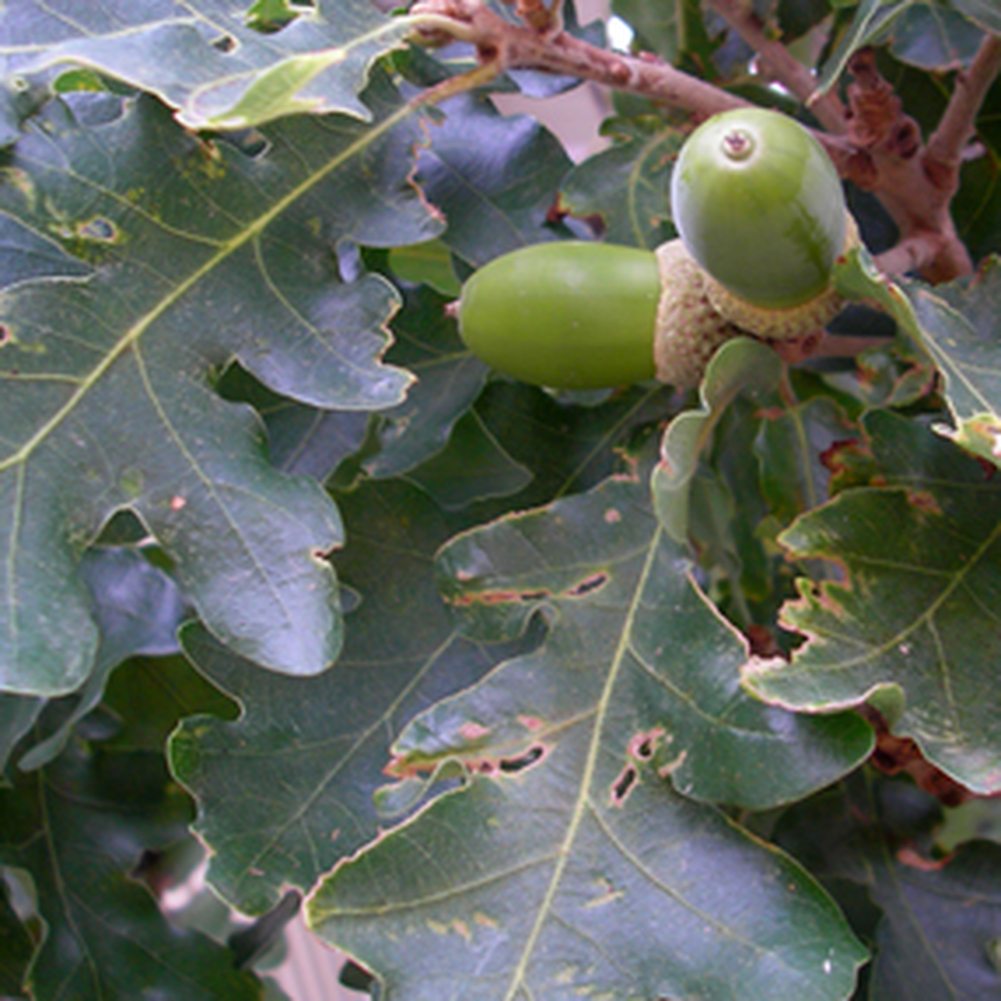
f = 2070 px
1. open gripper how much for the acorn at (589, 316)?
16 millimetres
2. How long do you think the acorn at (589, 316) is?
31 millimetres
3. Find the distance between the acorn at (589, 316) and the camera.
234 millimetres
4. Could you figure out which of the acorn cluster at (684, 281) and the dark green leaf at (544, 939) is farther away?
The acorn cluster
